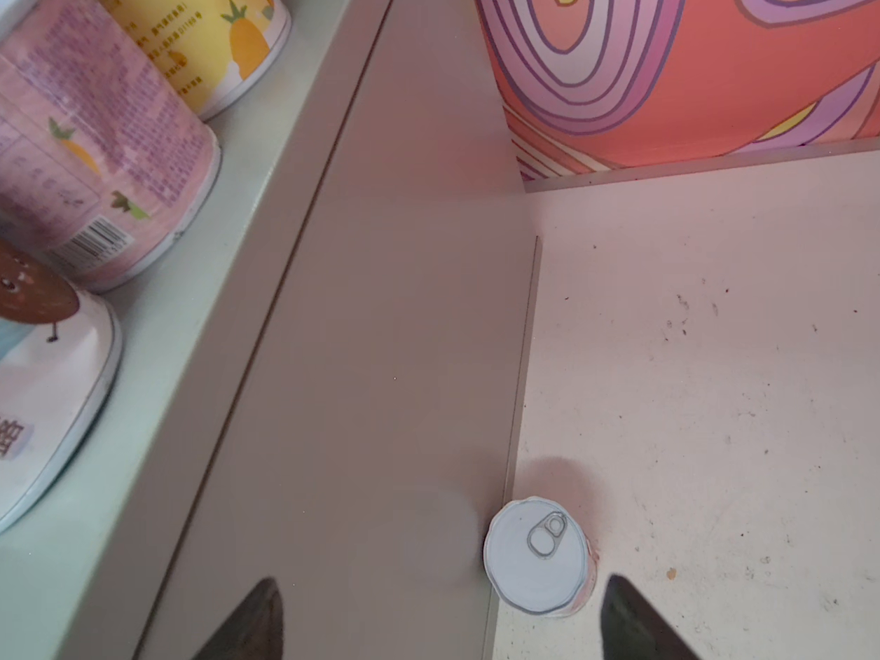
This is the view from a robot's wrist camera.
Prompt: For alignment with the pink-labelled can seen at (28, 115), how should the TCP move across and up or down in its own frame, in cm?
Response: Left 10.1 centimeters and up 8.0 centimeters.

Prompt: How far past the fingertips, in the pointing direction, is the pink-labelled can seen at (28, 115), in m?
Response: 0.071 meters.

